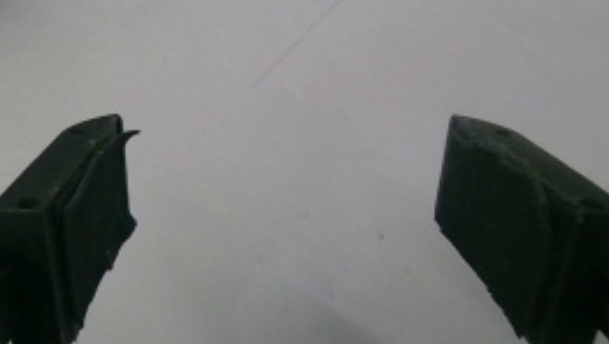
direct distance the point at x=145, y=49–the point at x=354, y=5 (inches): 3.9
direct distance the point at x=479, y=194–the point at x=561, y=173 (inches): 0.6
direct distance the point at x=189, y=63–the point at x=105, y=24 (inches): 2.7
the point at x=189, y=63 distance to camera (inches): 8.6
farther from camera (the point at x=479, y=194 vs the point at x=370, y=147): point at x=370, y=147
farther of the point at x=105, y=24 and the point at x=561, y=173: point at x=105, y=24
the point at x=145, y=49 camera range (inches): 9.1
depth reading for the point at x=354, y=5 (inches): 9.2
